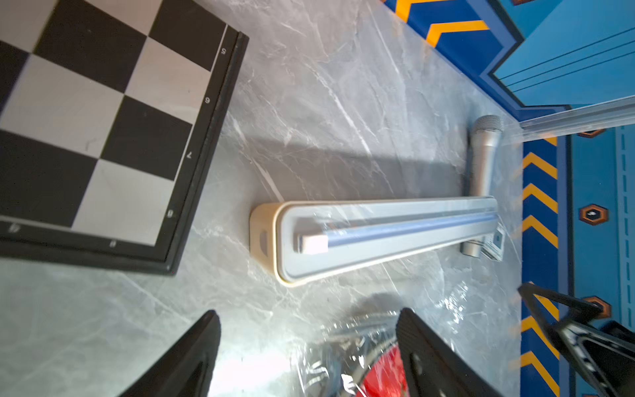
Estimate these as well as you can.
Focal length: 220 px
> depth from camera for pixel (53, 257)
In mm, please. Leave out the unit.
105
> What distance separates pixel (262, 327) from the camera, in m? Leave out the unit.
0.20
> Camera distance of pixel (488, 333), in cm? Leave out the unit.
44
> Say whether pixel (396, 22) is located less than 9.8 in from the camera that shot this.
No
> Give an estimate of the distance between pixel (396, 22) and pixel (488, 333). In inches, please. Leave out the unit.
22
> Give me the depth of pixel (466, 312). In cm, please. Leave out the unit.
40
